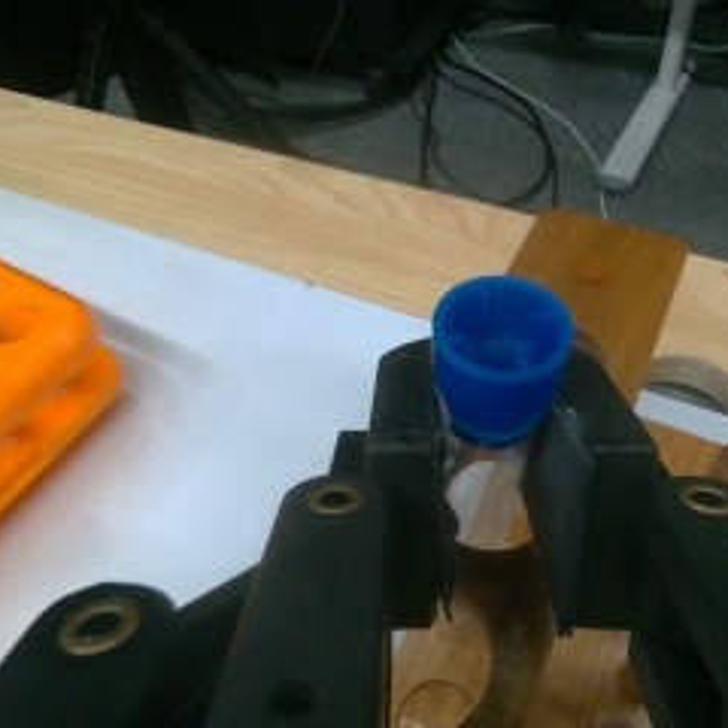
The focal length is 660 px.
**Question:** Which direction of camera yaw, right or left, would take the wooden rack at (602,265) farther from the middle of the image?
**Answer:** left

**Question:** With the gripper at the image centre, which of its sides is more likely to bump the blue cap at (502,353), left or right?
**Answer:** right

